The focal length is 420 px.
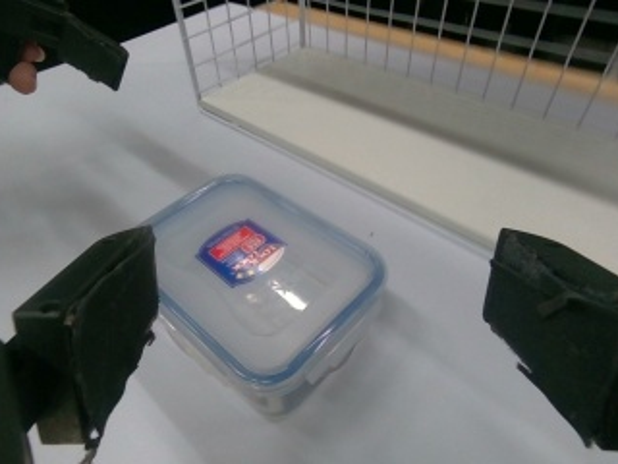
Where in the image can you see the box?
(261, 285)

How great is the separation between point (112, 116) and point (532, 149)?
380 millimetres

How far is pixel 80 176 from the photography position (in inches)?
13.46

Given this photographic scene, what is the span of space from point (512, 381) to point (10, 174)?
40.3 cm

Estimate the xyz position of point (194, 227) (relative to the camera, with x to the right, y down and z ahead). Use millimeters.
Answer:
(-62, -3, 222)

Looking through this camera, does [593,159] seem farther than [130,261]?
Yes

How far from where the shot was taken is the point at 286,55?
46.6 centimetres

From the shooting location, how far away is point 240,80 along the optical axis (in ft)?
1.40

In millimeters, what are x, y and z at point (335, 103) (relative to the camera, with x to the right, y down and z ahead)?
(23, -118, 388)

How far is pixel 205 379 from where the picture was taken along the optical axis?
215 millimetres

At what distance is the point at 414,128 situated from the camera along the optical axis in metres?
0.35

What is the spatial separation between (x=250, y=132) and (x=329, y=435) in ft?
0.86

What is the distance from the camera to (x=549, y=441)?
0.638 ft

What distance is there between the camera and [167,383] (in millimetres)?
214

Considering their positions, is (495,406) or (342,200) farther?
(342,200)

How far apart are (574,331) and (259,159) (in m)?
0.30

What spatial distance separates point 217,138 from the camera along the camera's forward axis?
1.239ft

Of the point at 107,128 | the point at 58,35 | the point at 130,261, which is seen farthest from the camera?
the point at 107,128
